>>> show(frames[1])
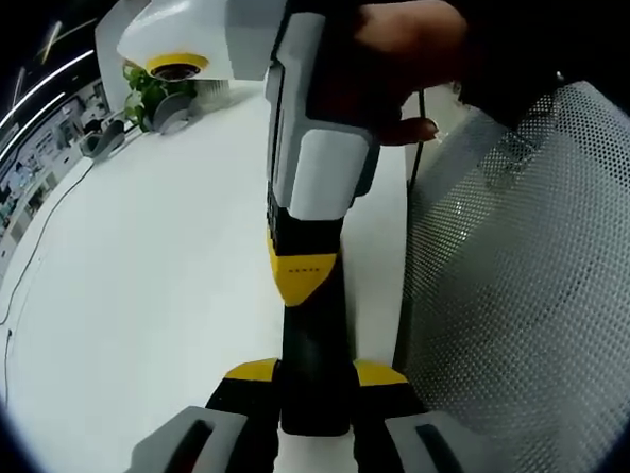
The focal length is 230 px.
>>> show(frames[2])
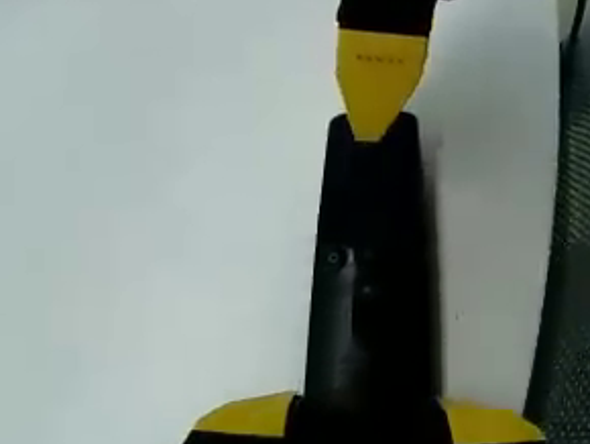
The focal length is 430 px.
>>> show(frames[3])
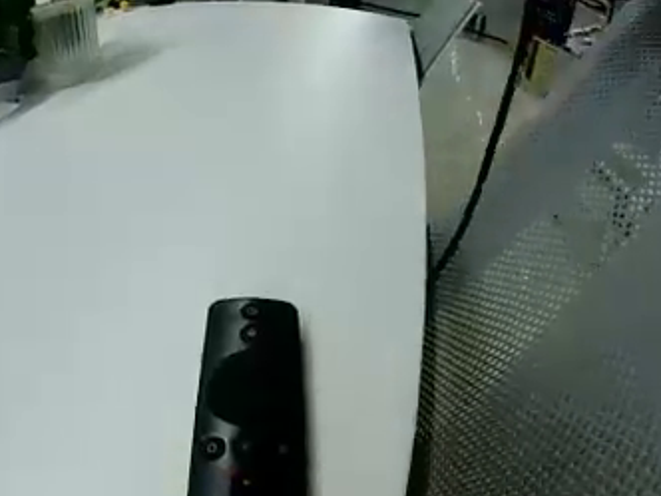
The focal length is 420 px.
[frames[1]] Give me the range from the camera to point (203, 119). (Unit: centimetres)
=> 40.9
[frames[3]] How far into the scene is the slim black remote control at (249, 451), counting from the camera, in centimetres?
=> 10.8
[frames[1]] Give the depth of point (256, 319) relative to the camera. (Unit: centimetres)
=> 13.7
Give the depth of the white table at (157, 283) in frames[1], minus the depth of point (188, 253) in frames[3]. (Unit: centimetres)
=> -5.4
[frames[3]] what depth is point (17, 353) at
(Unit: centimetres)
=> 14.4
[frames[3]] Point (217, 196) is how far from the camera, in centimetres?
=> 25.1
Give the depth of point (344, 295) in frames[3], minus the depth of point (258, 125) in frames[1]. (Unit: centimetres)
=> -14.7
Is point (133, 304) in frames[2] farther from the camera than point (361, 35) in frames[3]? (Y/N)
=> N
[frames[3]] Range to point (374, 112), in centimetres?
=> 40.4
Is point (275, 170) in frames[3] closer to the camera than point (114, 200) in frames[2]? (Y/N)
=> N
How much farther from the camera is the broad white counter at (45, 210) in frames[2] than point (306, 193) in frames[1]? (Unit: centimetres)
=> 12.3
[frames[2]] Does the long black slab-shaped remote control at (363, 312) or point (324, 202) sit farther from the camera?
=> point (324, 202)
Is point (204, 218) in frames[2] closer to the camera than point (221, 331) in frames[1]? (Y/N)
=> N
